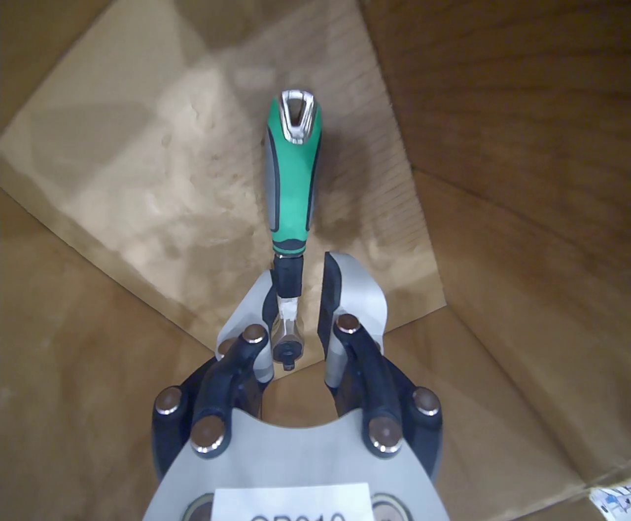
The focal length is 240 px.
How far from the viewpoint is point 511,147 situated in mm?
70

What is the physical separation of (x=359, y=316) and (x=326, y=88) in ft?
0.385

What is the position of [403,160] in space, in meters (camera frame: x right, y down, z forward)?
(0.059, -0.064, 0.148)

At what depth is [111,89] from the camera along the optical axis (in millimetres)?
111

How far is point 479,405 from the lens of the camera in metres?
0.172

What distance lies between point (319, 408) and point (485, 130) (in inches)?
9.72

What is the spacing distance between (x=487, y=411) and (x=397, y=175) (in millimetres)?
181

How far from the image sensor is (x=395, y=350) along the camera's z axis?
0.234 m

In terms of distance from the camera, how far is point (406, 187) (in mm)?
159

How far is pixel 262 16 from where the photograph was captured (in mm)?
102

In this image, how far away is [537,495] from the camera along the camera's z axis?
0.124 metres

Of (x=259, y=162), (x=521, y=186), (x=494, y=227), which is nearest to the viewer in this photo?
(x=521, y=186)

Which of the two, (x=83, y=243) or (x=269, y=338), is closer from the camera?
(x=269, y=338)

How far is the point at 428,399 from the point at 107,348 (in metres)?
0.182

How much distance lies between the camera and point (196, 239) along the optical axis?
0.163 meters

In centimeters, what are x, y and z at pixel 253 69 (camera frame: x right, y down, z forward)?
(-2.8, -9.6, 11.4)

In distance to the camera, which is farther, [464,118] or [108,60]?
[108,60]

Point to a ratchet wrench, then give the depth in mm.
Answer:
(291, 187), 112 mm
